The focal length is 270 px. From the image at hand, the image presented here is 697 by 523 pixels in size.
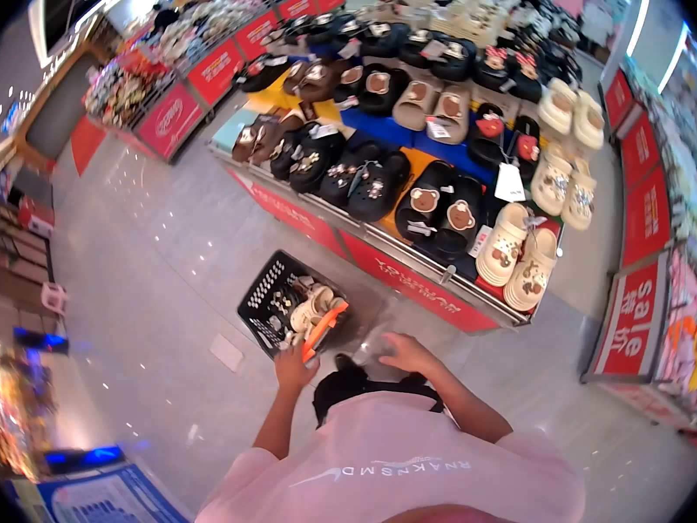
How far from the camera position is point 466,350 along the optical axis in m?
1.418

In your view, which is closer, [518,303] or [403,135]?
[518,303]

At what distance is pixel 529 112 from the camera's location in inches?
24.26

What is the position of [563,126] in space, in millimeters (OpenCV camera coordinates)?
(587, -370, 483)

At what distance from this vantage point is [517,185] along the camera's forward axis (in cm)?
59.1

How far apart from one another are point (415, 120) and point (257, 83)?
0.661 metres

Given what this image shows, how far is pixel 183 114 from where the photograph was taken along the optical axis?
2205mm

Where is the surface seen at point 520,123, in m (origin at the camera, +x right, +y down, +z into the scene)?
(0.546, -0.438, 0.636)

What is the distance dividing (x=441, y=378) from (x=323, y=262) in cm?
144.3

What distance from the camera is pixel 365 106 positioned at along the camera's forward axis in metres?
0.724

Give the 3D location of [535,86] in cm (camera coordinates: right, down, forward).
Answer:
(55.0, -51.3, 51.1)

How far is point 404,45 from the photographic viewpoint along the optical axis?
605 mm

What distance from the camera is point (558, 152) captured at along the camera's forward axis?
57.2 cm

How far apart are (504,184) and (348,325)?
1240mm

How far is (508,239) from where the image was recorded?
0.595m

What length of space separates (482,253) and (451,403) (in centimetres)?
40.2

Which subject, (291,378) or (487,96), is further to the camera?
(487,96)

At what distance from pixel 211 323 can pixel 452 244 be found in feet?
5.515

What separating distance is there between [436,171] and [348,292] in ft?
3.773

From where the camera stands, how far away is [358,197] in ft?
2.416
